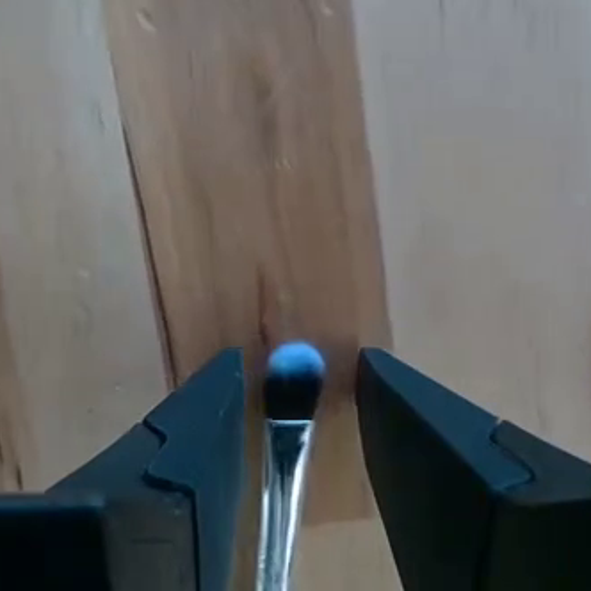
I'd like the distance from the camera to the brush. Measure in centimeters. Answer: 11.0 centimetres
